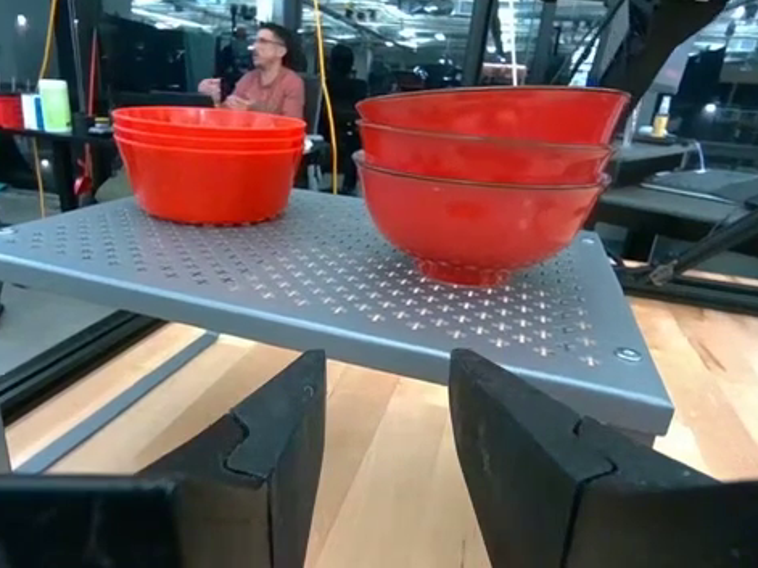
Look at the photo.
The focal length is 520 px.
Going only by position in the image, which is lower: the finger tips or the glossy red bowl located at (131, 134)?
The finger tips.
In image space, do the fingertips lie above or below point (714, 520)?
Above.
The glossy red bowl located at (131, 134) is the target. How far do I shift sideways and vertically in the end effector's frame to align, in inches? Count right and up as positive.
-5.3, 1.3
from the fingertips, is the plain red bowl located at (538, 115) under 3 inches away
No.
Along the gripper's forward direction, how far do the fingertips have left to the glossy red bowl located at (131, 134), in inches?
8.5
